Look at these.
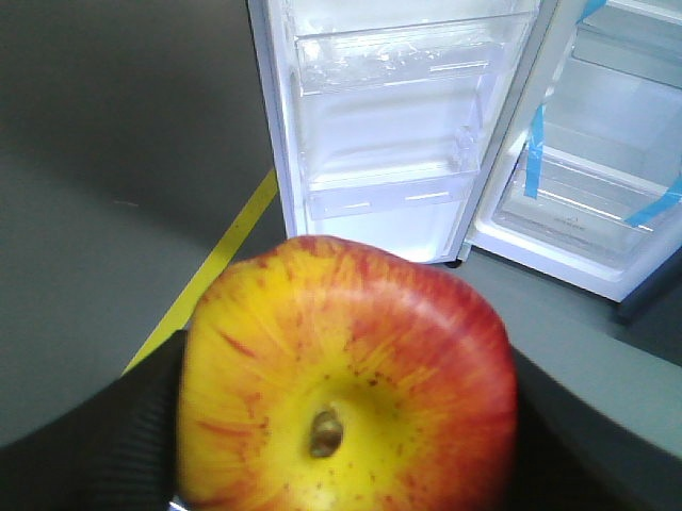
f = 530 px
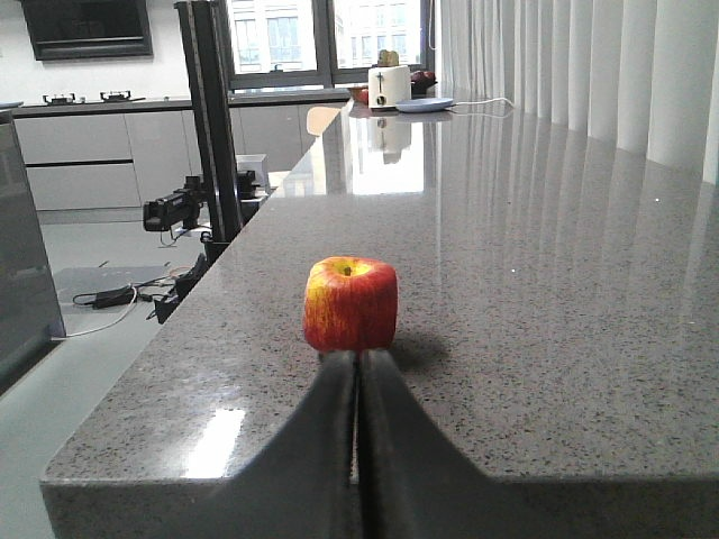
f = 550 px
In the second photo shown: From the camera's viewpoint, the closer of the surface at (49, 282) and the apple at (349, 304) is the apple at (349, 304).
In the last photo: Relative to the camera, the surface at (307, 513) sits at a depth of 63 mm.
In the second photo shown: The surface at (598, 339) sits 389 mm from the camera.
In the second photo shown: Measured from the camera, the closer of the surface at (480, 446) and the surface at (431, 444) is the surface at (431, 444).
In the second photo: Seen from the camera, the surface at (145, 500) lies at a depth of 281 mm.
